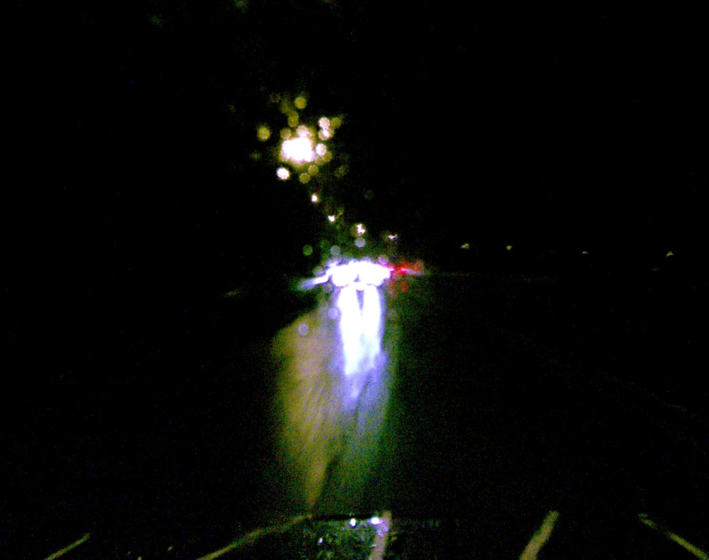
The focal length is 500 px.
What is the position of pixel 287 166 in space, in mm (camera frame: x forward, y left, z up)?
(13748, 1847, 3120)

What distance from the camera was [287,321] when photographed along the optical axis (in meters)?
13.2

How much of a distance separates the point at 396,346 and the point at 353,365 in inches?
66.0

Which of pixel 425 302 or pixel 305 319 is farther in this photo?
pixel 425 302

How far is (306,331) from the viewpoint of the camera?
12324 millimetres

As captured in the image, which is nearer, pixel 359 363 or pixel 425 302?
pixel 359 363

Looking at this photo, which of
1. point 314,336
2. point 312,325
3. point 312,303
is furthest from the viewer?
point 312,303

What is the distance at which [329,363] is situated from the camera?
8251mm

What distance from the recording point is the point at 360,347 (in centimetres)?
959

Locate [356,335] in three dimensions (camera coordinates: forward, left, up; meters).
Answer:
(11.40, -0.06, -1.25)

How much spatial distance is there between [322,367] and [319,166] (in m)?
29.8

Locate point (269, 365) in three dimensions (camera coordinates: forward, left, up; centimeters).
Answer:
(848, 142, -142)

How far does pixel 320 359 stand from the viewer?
8.70 meters

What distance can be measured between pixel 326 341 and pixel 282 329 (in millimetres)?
1940

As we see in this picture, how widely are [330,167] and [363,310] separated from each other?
22026 millimetres

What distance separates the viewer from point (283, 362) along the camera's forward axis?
8638 mm

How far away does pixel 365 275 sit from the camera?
108 feet

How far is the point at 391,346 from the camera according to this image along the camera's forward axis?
9653mm

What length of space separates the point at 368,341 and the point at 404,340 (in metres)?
0.74

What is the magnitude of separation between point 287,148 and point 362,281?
19990mm

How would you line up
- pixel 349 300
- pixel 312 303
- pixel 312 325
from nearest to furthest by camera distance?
pixel 312 325 < pixel 312 303 < pixel 349 300

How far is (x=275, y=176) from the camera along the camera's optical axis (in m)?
13.2

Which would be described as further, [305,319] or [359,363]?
[305,319]
